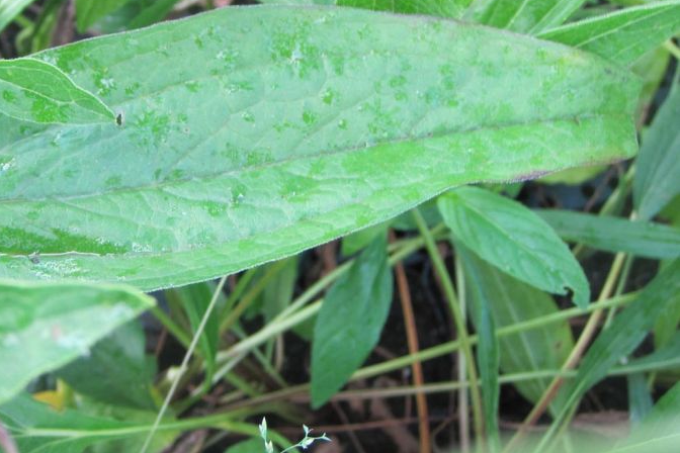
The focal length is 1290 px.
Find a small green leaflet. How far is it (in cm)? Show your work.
Location: (350, 321)
Edge pixels: (314, 408), (385, 236)
Span in pixels = √((385 - 314)² + (408 - 236)²) = 186 px
Real span ≈ 3.9 cm
Distance = focal length · real span / span in pixels = 1290 · 3.9 / 186 = 27.0 cm
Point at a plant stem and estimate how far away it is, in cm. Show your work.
Location: (456, 319)
Edge pixels: (416, 209), (483, 438)
Span in pixels = √((483 - 416)² + (438 - 209)²) = 239 px
Real span ≈ 5.3 cm
Distance = focal length · real span / span in pixels = 1290 · 5.3 / 239 = 28.6 cm
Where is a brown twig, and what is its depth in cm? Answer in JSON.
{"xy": [416, 366], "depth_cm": 30.6}
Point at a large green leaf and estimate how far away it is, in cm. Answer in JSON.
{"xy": [259, 143], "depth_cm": 21.7}
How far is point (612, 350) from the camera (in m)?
0.270
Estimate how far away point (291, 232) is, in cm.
20.9
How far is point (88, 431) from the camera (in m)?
0.243
